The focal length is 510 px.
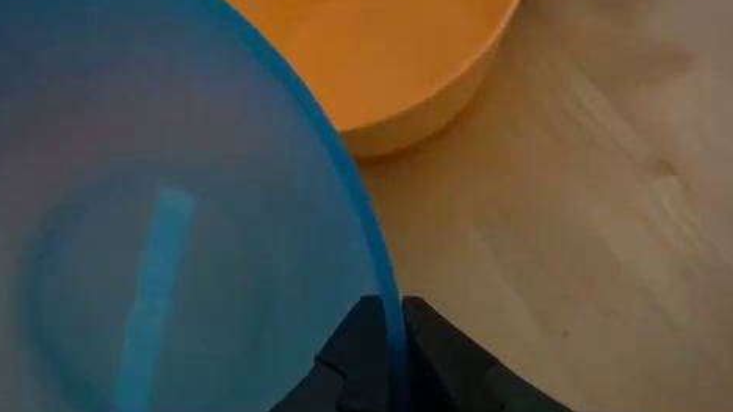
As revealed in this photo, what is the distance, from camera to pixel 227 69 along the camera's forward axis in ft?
0.383

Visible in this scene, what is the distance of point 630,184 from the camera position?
0.763 ft

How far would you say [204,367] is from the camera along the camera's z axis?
5.64 inches

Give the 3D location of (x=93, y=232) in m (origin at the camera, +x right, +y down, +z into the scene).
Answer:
(-0.081, 0.008, 0.146)

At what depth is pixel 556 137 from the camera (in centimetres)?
25.1

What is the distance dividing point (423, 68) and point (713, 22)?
5.38 inches

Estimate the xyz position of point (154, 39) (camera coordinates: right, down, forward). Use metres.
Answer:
(-0.049, -0.038, 0.117)

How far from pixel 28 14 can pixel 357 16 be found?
0.731 ft

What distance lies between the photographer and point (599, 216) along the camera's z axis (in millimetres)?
230

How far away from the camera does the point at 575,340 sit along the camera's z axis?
0.212 metres

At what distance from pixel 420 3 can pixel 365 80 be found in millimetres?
57

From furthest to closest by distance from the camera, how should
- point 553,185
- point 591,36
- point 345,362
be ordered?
point 591,36 → point 553,185 → point 345,362

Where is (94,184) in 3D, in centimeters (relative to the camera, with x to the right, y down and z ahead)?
(-7.8, -0.6, 14.3)

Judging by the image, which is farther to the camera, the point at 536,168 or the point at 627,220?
the point at 536,168

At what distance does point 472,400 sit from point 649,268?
0.186 m

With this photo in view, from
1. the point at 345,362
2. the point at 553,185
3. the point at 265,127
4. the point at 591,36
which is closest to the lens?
the point at 345,362

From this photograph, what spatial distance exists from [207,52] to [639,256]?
0.627ft

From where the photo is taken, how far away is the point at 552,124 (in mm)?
254

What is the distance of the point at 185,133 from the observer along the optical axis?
131 mm

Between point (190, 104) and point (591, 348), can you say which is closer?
point (190, 104)

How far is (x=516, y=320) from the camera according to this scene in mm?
222

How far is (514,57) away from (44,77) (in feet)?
0.728

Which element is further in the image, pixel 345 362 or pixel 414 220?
pixel 414 220
